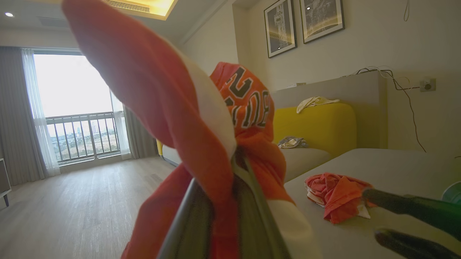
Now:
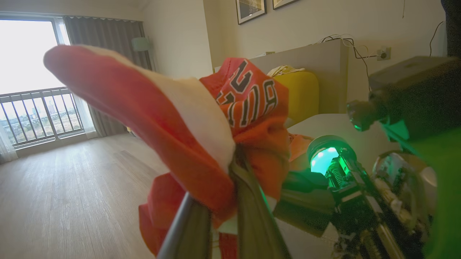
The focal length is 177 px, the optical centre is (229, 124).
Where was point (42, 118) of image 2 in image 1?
[85, 137]
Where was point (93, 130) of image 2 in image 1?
[128, 152]
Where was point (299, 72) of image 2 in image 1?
[334, 104]
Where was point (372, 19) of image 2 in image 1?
[412, 51]
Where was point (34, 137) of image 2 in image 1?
[77, 155]
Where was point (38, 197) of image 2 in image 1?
[73, 214]
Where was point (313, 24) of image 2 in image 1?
[346, 56]
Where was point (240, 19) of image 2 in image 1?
[270, 53]
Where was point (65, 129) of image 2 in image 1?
[103, 149]
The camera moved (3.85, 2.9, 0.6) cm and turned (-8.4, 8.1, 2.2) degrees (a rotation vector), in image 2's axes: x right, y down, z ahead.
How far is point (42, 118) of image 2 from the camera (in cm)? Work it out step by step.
Match in image 1: (85, 137)
Lens distortion: too large to triangulate
Estimated depth ≈ 233.0 cm
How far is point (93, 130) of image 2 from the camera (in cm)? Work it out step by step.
Match in image 1: (128, 152)
Lens distortion: small
With the camera's turn undone = (128, 152) rotated by (8.4, -8.1, -2.2) degrees = (94, 132)
Shift in y = 132 - 130 = 2 px, too small to triangulate
Estimated depth ≈ 275.0 cm
